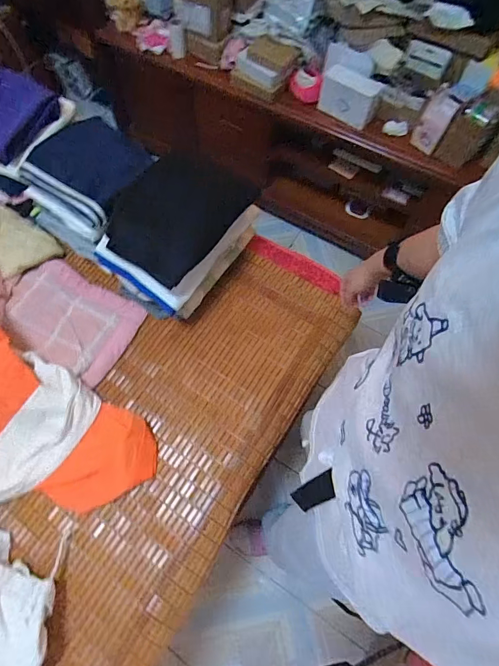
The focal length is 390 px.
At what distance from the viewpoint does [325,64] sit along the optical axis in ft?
3.692

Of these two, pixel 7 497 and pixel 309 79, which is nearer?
pixel 7 497

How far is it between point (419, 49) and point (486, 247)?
3.602ft

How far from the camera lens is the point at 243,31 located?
1.180 m

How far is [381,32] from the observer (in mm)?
1020

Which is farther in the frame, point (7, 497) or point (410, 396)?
point (7, 497)

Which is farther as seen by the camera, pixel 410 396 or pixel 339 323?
pixel 339 323

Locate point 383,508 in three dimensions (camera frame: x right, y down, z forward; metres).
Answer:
(0.102, 0.136, 0.321)

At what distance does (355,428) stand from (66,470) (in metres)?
0.680

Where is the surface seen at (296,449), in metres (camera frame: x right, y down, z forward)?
(0.150, 0.383, 1.331)

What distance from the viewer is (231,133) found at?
143.1cm

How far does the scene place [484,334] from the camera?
243mm

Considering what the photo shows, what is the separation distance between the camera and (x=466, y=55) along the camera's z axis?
105.0 centimetres

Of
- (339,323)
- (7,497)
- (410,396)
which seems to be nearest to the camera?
(410,396)

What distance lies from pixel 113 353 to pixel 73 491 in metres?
0.303

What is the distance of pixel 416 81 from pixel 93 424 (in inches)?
47.82

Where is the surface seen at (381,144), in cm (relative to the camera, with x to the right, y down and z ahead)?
(38.7, -56.0, 116.7)

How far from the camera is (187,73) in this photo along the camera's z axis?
1.265 metres

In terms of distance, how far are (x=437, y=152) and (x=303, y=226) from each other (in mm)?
659

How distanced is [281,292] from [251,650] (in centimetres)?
102.2

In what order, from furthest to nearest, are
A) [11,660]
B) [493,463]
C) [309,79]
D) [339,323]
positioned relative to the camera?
[309,79]
[339,323]
[11,660]
[493,463]

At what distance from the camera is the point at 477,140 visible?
104.6cm

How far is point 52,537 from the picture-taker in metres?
0.787
